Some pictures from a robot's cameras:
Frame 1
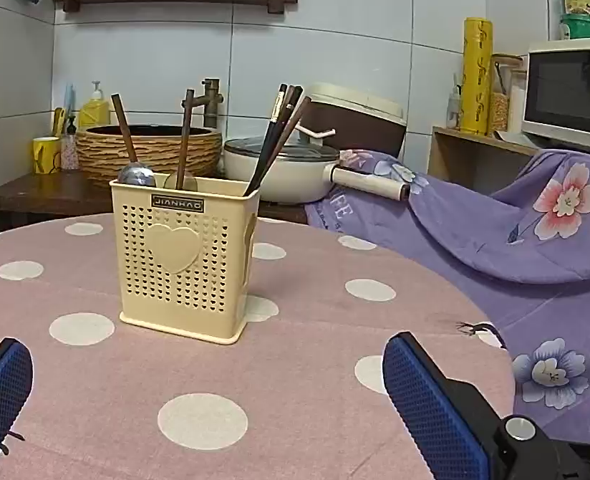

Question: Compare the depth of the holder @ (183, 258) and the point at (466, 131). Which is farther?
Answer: the point at (466, 131)

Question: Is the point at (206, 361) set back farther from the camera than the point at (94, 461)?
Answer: yes

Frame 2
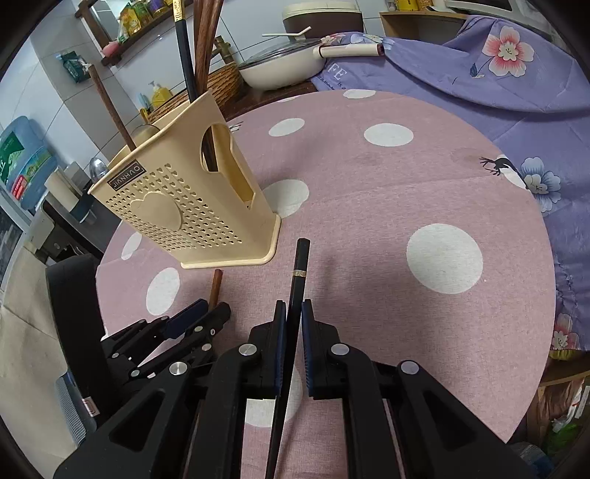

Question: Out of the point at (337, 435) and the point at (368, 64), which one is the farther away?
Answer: the point at (368, 64)

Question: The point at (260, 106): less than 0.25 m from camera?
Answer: no

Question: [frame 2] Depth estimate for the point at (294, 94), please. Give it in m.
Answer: 0.527 m

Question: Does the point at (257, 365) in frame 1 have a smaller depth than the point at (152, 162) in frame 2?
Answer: no

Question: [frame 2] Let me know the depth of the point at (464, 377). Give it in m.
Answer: 0.104 m

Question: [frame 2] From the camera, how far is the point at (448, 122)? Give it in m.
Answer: 0.248 m

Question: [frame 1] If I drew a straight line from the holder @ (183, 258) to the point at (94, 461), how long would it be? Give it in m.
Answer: 0.210 m

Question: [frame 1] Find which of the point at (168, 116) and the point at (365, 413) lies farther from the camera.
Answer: the point at (168, 116)

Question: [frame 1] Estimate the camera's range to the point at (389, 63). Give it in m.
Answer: 1.341 m

